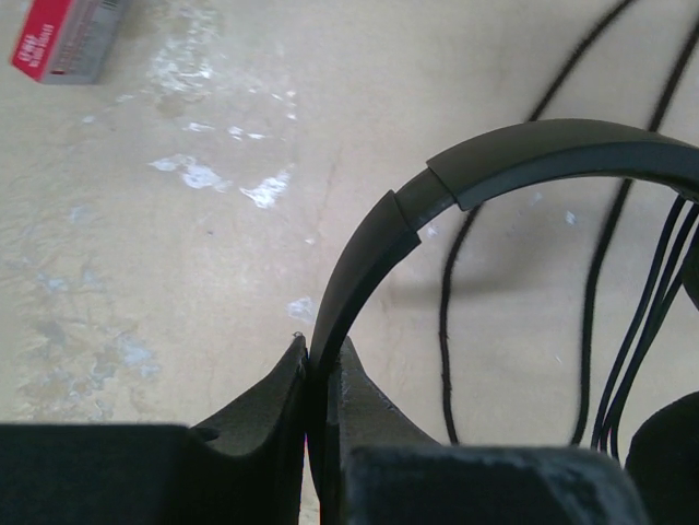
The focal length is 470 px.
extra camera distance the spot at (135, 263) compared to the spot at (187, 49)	42 mm.
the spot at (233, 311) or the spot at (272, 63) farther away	The spot at (233, 311).
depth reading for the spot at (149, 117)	235 mm.
